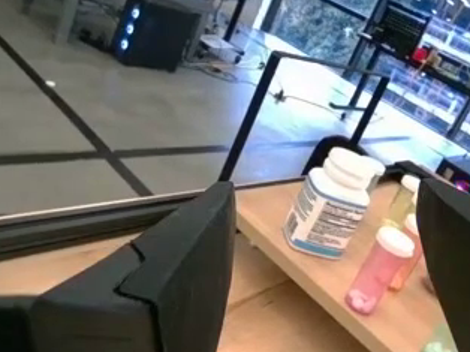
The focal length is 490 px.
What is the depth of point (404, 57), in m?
4.399
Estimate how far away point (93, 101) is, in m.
2.647
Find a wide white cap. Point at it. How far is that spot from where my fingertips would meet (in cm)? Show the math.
Where the fingertips would meet: at (326, 203), depth ≈ 11.0 cm
Wide white cap: at (394, 240), depth ≈ 33.5 cm
Ahead = object depth − fingertip depth = 33.5 − 11.0 = 22.5 cm
Right of the fingertips ≈ 6.8 cm
Down from the fingertips ≈ 6.5 cm
Total distance = √(ahead² + right² + down²) = √(22.5² + 6.8² + 6.5²) = 24.4 cm
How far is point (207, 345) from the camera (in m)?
0.082
